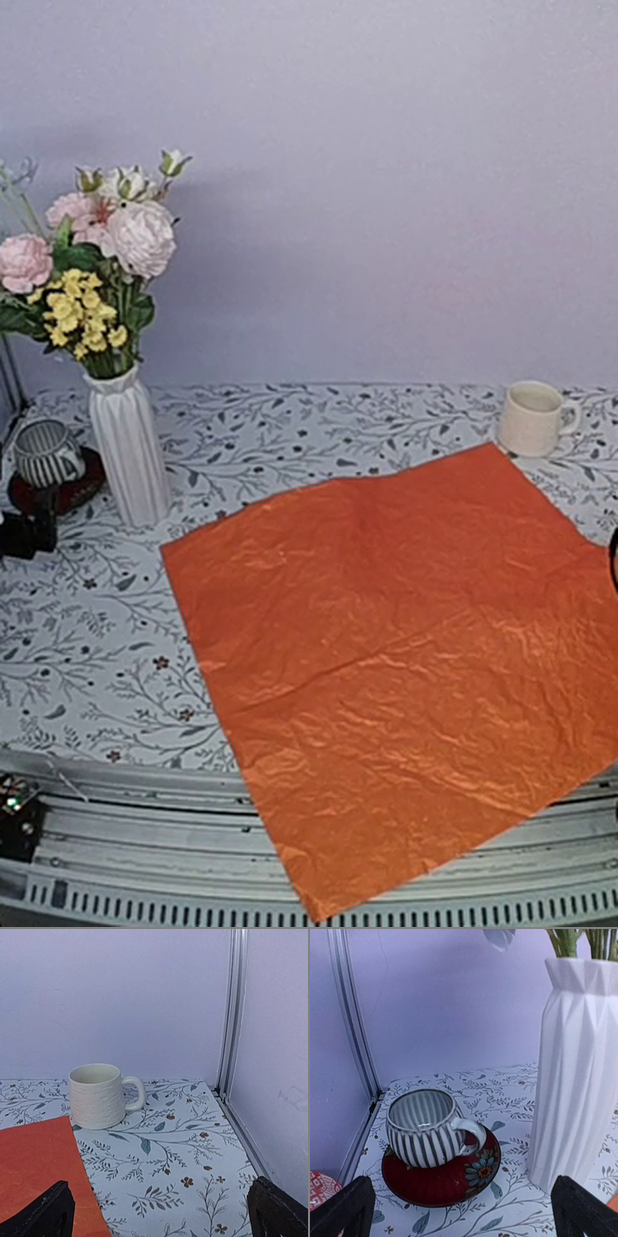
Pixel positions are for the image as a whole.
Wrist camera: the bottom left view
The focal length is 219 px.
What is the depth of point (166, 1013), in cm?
47.6
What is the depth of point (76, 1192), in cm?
23.2
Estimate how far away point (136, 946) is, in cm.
40.6
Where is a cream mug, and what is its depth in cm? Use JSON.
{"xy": [97, 1094], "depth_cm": 32.5}
